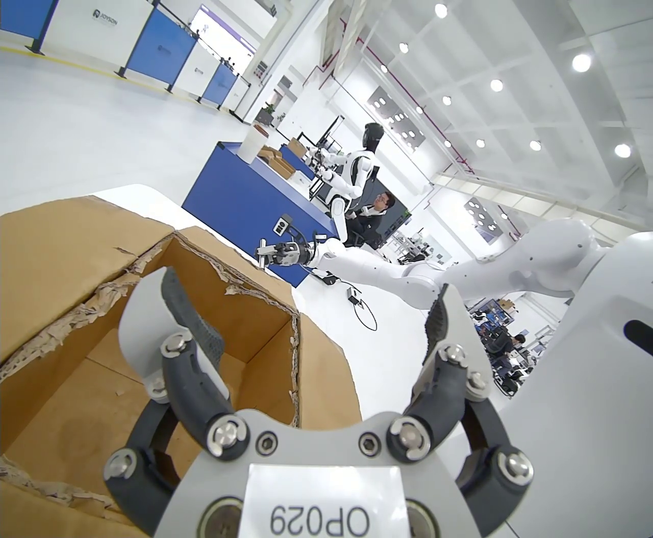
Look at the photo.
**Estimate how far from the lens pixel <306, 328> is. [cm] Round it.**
Roughly 40 cm.

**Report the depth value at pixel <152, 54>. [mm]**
Roughly 3428 mm.

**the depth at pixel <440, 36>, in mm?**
Roughly 4733 mm.

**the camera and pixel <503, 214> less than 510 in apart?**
Yes.

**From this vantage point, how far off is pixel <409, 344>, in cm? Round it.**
Roughly 325 cm.

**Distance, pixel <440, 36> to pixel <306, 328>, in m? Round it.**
Roughly 7.16 m.

